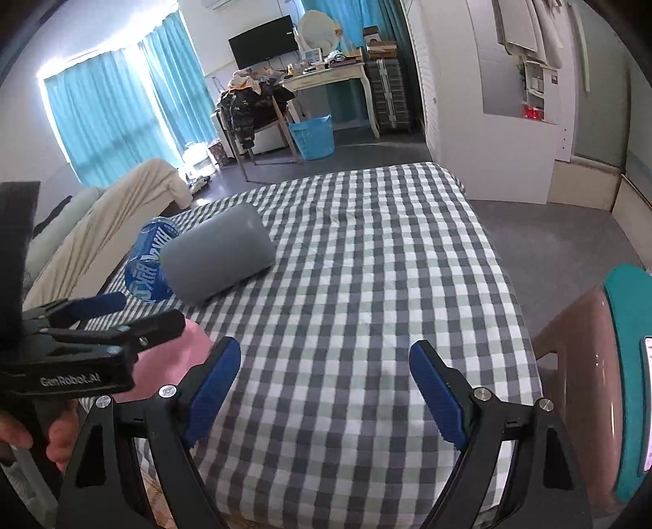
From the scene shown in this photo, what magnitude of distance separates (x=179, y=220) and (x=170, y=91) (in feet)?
11.63

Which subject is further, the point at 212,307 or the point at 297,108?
the point at 297,108

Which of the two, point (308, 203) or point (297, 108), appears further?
point (297, 108)

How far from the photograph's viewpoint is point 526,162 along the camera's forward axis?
78.5 centimetres

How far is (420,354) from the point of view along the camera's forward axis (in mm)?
101

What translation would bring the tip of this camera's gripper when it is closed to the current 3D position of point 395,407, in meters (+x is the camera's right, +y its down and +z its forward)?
(0.040, 0.044, 0.003)

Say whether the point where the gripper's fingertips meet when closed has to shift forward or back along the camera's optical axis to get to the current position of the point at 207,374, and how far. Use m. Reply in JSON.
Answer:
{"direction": "back", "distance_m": 0.049}

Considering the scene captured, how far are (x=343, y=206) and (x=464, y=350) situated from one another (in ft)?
0.69

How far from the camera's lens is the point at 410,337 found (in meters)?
0.16

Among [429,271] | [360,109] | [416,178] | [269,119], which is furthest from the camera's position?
[360,109]

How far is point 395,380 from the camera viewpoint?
0.14 m

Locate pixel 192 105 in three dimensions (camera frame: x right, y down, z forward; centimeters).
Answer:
(-179.1, -224.8, 243.4)

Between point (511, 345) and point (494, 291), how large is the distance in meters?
0.05

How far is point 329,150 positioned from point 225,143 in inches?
53.06

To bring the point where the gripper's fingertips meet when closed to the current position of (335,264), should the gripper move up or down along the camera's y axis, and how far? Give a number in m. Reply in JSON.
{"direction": "up", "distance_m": 0.045}

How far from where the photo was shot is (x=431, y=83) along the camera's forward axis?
0.80m

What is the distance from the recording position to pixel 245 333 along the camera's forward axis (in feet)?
0.66

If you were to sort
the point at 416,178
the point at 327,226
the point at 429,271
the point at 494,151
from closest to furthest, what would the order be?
the point at 429,271
the point at 327,226
the point at 416,178
the point at 494,151

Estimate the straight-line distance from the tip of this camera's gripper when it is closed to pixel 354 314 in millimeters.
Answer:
62

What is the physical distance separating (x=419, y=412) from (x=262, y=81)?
6.457ft

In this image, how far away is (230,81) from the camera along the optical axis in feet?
4.07

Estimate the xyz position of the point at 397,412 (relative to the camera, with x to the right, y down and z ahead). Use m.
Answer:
(0.042, 0.083, 0.130)

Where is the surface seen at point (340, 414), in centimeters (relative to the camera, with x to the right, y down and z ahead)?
(0.9, 8.7, 13.8)

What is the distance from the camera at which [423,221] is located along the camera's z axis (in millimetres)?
238

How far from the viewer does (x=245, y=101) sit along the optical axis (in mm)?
1305

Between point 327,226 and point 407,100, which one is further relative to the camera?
point 407,100

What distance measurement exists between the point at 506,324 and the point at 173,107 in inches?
158.10
